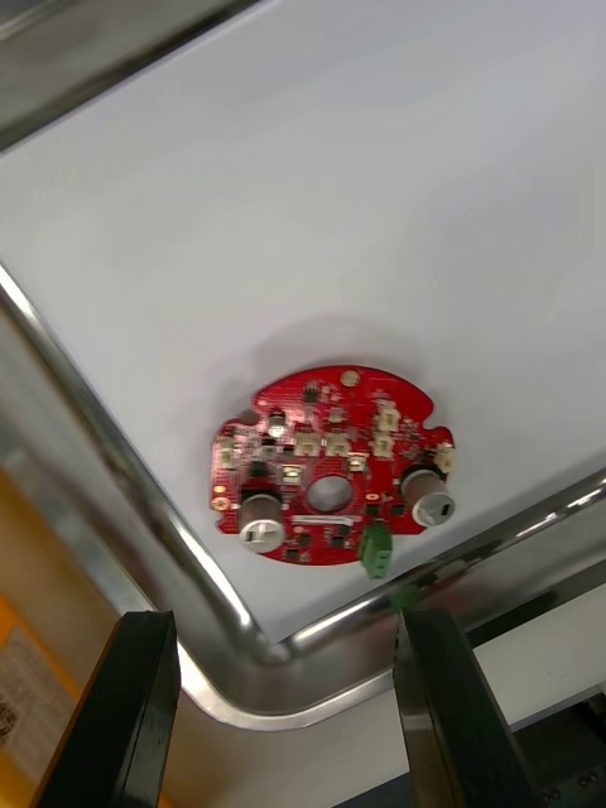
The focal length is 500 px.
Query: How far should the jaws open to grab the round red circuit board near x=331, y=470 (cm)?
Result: Approximately 8.6 centimeters.
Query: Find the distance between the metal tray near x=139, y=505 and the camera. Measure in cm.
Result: Approximately 18.3 centimeters.
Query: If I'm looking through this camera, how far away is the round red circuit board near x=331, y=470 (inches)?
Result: Approximately 7.3 inches.
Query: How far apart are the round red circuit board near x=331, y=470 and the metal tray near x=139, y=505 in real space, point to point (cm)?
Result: Approximately 7.2 centimeters.
